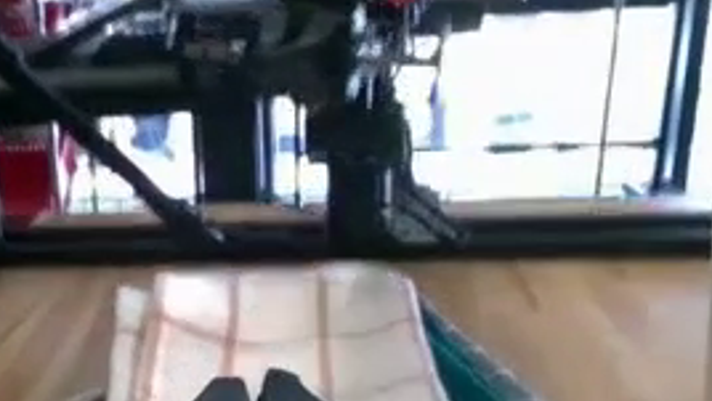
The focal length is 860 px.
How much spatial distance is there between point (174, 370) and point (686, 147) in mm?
3364

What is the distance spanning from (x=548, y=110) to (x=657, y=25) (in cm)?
45.8

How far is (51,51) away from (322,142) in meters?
0.58

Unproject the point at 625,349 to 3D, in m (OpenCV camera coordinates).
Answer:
(0.181, 0.104, 0.635)

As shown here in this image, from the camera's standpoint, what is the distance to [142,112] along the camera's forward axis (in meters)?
1.12

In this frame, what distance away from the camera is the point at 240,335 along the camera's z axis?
501 mm

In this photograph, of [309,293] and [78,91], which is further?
[78,91]

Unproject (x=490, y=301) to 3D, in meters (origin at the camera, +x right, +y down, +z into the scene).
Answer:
(0.102, 0.081, 0.711)

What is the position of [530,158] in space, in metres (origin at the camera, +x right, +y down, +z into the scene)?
(0.641, -0.155, 3.537)

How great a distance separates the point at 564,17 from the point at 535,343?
2917 mm

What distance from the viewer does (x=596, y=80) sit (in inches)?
136.51

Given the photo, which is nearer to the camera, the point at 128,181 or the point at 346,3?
the point at 346,3

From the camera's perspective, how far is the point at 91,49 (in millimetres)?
1179

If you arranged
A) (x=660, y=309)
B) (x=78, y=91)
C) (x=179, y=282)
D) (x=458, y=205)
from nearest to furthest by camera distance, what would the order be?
(x=179, y=282) → (x=660, y=309) → (x=458, y=205) → (x=78, y=91)

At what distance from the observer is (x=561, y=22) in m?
3.40

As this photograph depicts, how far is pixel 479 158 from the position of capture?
3529mm

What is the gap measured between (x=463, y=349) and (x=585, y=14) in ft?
10.10

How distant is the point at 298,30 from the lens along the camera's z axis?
585 mm

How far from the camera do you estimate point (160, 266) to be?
78.8 centimetres

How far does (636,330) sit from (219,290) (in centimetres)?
31.3

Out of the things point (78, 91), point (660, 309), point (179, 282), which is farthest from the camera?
point (78, 91)

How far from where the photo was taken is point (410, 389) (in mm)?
449

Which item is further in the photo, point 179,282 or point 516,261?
point 516,261
